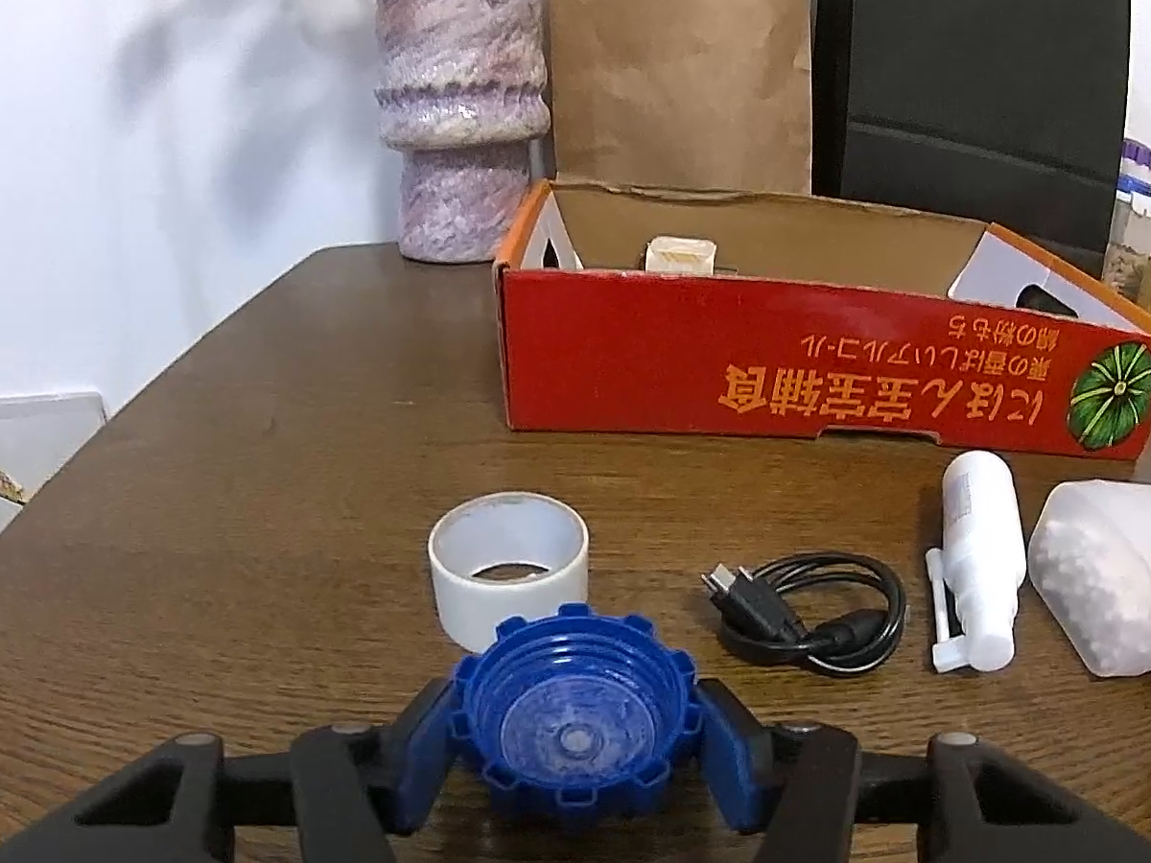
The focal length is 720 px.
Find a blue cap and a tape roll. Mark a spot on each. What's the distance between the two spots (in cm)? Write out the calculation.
Blue cap: at (579, 711), depth ≈ 14.8 cm
Tape roll: at (531, 530), depth ≈ 21.1 cm
Gap in the image plane ≈ 4.0 cm
Depth gap = 21.1 - 14.8 = 6.3 cm
Distance = √(gap in the image plane² + depth gap²) = √(4.0² + 6.3²) = 7.5 cm
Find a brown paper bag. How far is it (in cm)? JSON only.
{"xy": [680, 50], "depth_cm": 45.2}
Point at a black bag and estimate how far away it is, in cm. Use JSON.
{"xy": [968, 45], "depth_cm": 38.3}
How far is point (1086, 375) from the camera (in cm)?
26.3
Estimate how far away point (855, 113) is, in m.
0.427
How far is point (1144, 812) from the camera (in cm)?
13.6
